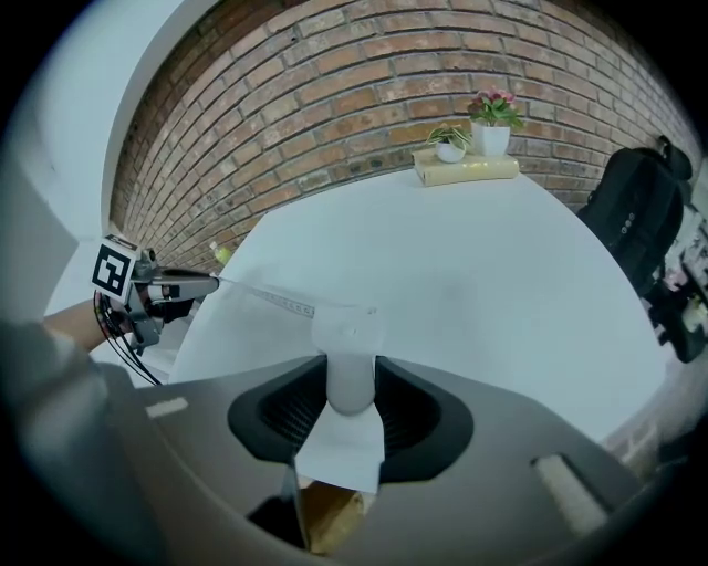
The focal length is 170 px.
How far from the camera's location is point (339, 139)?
0.377 metres

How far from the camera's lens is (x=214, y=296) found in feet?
1.059

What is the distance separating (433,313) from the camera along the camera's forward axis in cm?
16.1

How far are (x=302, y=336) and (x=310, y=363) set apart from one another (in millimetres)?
108

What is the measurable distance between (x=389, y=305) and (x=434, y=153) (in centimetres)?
40.4

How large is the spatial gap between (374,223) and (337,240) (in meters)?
0.072

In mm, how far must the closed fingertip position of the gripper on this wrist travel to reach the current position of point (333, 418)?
79

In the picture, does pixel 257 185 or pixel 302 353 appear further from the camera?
pixel 257 185

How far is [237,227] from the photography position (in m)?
0.631

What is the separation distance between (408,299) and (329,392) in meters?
0.126

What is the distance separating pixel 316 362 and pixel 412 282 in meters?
0.141

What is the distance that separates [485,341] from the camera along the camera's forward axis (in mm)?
125

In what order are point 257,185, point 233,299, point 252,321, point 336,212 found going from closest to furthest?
point 252,321, point 233,299, point 336,212, point 257,185

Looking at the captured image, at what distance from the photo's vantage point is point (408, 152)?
0.383 m

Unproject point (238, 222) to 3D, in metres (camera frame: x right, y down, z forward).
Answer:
(-0.497, -0.235, 0.614)

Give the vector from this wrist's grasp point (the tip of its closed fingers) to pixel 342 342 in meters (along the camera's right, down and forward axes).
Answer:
(-0.001, -0.008, 0.004)

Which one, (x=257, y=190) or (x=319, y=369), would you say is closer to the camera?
(x=319, y=369)

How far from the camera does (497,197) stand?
0.235 meters

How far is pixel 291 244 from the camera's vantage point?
1.122 feet

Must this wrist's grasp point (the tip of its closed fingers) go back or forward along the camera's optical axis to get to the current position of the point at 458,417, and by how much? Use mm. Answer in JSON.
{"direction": "back", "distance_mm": 63}

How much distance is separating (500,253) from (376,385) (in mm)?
211

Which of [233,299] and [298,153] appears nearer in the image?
[233,299]

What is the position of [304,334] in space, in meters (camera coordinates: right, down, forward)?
(-0.061, 0.070, 0.194)

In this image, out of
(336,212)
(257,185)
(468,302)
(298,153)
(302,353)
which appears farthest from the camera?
(257,185)

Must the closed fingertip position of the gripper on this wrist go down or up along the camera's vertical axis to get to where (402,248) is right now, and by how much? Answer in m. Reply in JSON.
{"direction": "up", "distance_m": 0.095}

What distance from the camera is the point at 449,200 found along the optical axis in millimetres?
269

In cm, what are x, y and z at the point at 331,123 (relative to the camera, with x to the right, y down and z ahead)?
(-6.1, -40.5, 34.3)
